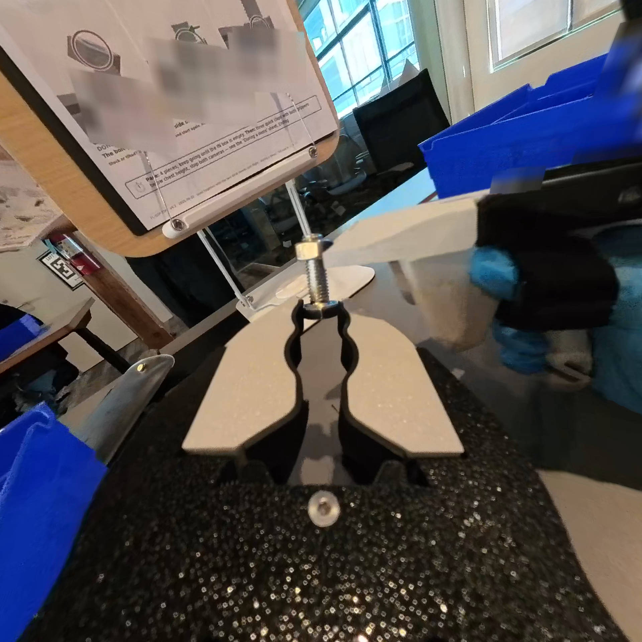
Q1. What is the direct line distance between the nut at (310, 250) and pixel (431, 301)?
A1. About 0.05 m apart.

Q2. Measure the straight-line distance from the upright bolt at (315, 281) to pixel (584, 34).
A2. They're about 4.33 m apart.

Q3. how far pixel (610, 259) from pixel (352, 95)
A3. They're about 6.07 m apart.

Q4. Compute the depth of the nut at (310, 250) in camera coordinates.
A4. About 0.12 m from the camera.

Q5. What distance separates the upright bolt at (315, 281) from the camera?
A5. 0.12 m.

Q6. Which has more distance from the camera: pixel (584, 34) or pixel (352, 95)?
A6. Pixel (352, 95) is further.

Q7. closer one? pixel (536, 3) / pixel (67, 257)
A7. Pixel (67, 257), by the look of it.

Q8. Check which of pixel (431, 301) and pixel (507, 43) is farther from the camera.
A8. Farther: pixel (507, 43)

